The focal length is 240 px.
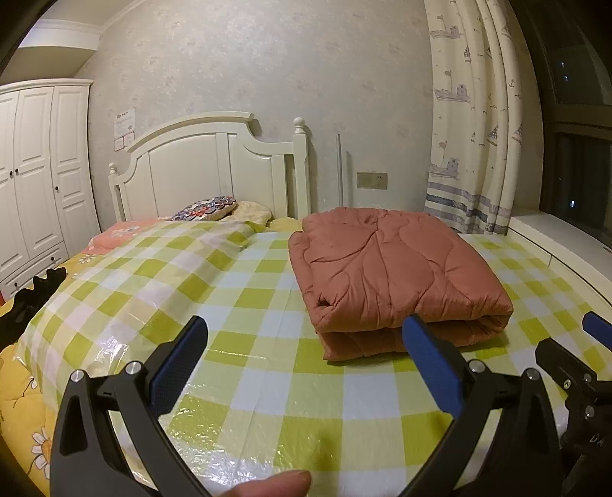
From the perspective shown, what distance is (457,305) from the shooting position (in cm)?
19.9

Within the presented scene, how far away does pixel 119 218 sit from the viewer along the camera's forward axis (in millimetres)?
1433

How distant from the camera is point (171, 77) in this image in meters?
1.066

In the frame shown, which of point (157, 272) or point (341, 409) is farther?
point (157, 272)

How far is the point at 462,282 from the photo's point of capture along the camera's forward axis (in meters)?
0.215

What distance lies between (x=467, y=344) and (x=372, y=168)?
1158 millimetres

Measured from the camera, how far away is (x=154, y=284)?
0.351m

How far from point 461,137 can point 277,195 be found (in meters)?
0.997

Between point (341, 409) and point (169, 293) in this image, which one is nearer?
point (341, 409)

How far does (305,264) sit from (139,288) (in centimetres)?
29.4

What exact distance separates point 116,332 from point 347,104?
133.9 cm

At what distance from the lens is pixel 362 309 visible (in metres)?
0.208

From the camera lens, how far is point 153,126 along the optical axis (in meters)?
1.215

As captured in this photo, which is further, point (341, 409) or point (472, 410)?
point (341, 409)

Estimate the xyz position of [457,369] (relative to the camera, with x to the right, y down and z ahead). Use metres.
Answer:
(0.053, 0.041, 0.062)

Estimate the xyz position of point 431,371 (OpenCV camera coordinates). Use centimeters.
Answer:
(5.0, 4.8, 7.6)

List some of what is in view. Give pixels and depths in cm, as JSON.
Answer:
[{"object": "white headboard", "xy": [206, 168], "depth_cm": 126.3}, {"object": "yellow-green checked plastic sheet", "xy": [244, 314], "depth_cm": 34.2}, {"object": "rust-brown quilted garment", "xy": [390, 268], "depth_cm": 24.2}]

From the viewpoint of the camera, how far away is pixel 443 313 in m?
0.202
